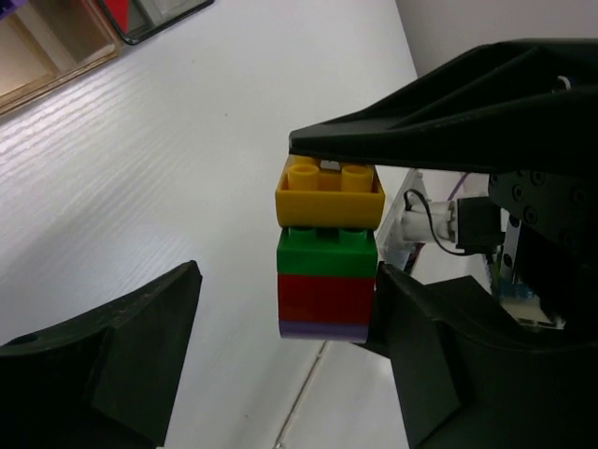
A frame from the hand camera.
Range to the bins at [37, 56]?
Approximately 0.216 m
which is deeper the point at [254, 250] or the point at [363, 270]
The point at [254, 250]
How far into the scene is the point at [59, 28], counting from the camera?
Approximately 0.221 m
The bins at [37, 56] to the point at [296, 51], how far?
Approximately 0.258 m
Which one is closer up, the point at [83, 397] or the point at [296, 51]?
The point at [83, 397]
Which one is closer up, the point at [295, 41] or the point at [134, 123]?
The point at [134, 123]
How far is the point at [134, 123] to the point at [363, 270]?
Approximately 0.220 m
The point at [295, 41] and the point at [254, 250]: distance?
Approximately 0.235 m
